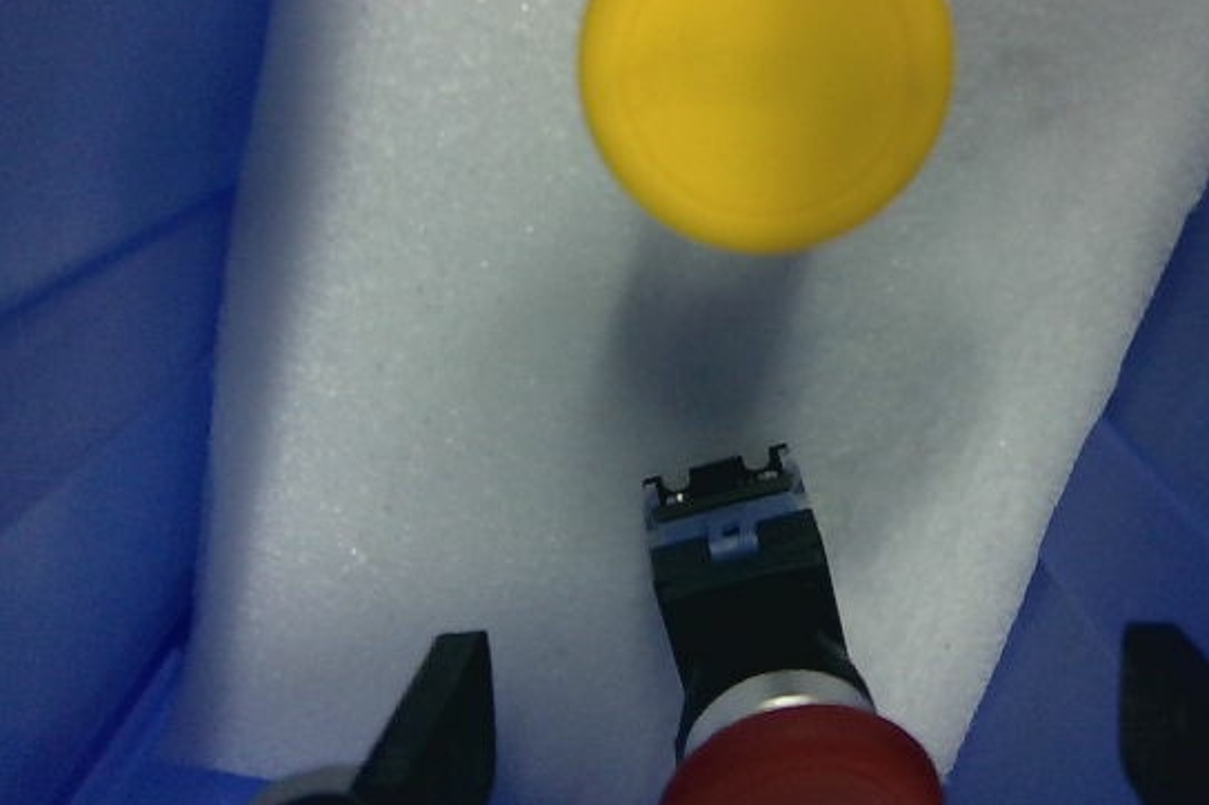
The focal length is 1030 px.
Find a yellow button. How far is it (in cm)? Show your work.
Position in the image: (767, 27)
Endpoints: (581, 62), (952, 62)
Apparent size = 952 − 581 = 371 px
True size ≈ 3.8 cm
Depth = focal length × true size / apparent size = 1030 × 3.8 / 371 = 10.5 cm
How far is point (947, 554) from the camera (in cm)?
21.5
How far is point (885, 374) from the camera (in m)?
0.201
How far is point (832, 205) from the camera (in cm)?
10.8
